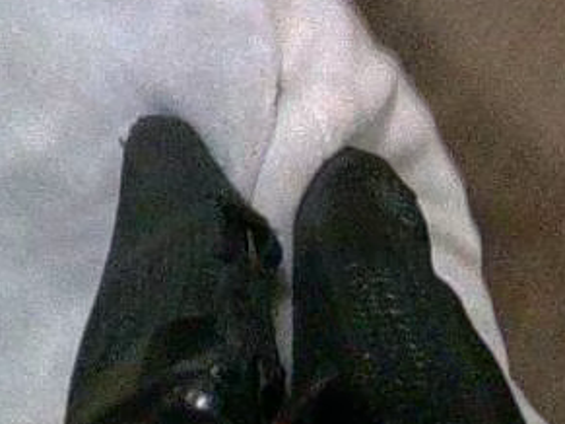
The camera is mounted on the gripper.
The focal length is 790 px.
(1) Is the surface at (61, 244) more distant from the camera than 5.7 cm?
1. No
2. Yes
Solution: 2
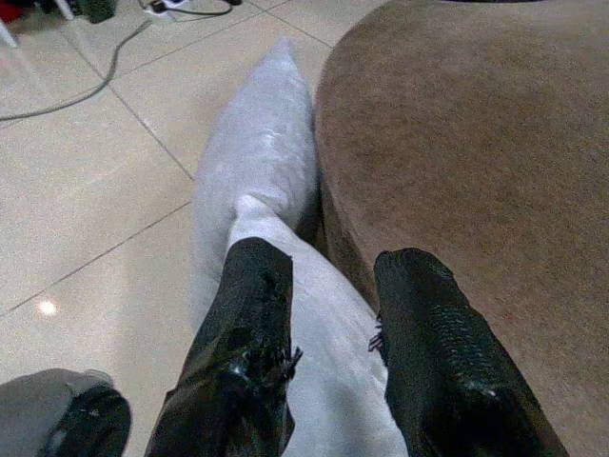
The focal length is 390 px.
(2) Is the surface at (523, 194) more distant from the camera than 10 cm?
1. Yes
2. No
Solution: 1
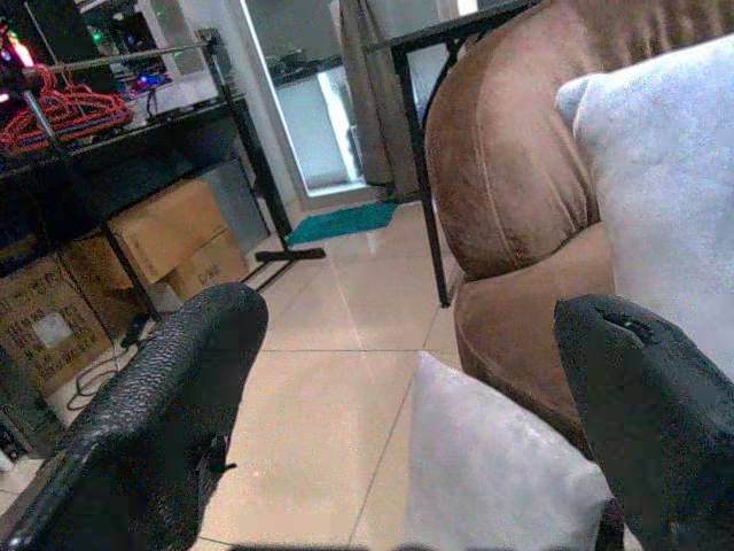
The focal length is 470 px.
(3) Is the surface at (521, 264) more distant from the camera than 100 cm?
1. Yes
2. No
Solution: 2
